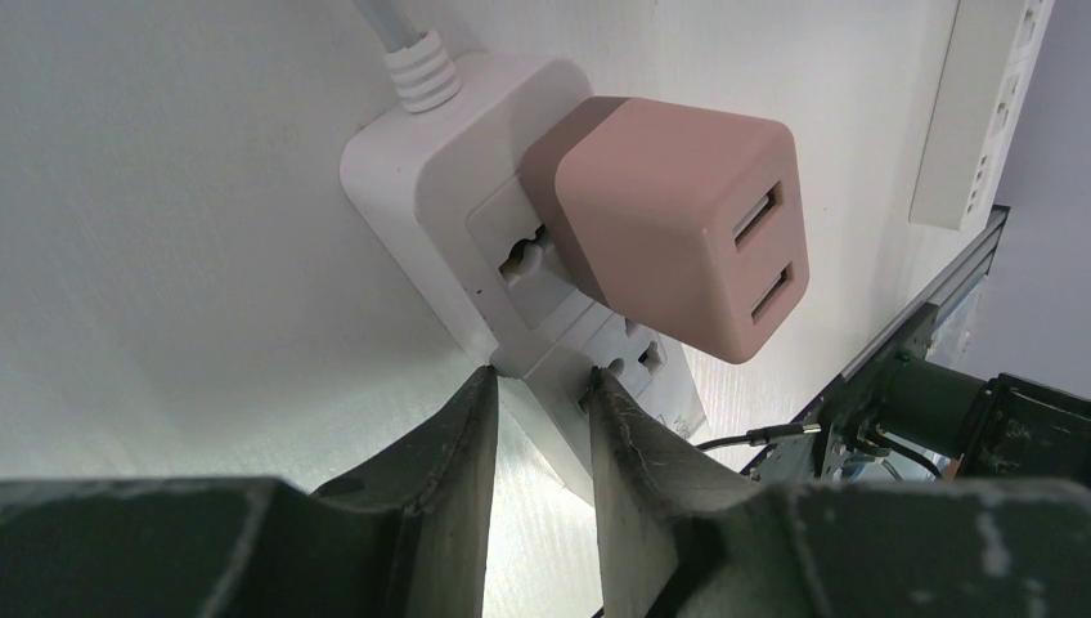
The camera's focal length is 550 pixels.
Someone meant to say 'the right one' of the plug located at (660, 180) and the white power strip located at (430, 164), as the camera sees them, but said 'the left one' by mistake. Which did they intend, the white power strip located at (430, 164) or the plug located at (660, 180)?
the plug
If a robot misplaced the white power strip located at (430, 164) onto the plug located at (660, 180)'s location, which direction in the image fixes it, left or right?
left
